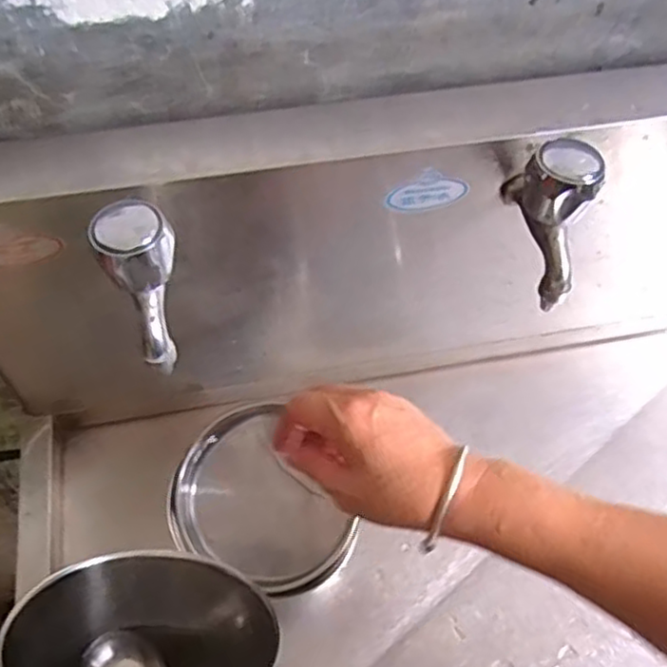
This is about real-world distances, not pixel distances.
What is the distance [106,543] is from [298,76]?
422mm

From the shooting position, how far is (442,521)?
37.2 centimetres

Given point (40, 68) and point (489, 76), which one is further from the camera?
point (489, 76)

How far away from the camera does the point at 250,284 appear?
0.505 m

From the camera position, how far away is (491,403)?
64.8 centimetres

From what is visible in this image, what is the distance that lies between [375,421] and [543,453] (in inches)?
11.66

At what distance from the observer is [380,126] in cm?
47.4

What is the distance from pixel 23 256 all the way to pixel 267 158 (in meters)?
0.166

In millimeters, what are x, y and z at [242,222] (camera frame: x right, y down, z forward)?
(-60, -74, 464)

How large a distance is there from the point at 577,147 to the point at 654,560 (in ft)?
0.783

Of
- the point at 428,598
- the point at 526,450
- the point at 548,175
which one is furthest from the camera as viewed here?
the point at 526,450

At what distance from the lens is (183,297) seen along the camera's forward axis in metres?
0.504

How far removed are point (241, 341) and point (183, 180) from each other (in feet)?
0.550

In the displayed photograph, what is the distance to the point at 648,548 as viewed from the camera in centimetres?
33.6

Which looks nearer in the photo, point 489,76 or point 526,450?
point 489,76

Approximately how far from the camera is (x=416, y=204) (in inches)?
18.72

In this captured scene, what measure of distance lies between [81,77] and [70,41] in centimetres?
2.5

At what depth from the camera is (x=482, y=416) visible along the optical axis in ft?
2.101

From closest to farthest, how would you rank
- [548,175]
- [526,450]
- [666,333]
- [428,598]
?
1. [548,175]
2. [428,598]
3. [526,450]
4. [666,333]

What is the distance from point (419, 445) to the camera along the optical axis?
0.387 m

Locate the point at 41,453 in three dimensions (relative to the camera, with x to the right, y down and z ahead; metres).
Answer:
(-0.243, 0.100, 0.582)

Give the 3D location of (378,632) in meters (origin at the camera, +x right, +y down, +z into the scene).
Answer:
(0.036, 0.236, 0.553)

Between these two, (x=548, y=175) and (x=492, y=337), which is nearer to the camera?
(x=548, y=175)
